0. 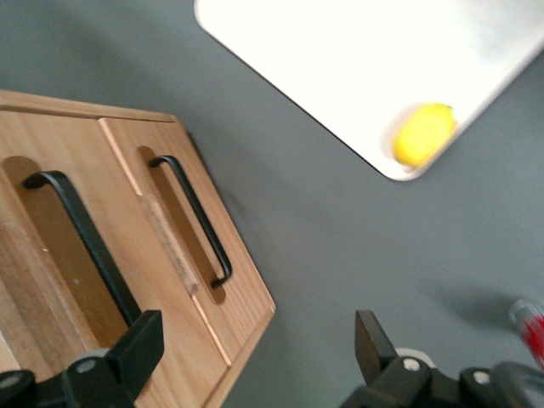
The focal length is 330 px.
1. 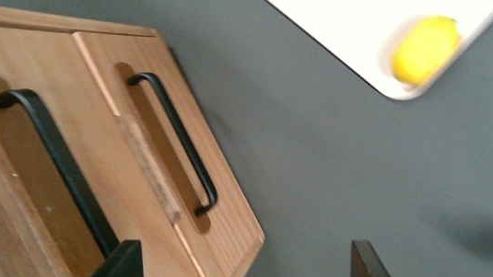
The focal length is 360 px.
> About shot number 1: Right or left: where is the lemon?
Right
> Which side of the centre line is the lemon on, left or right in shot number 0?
Right
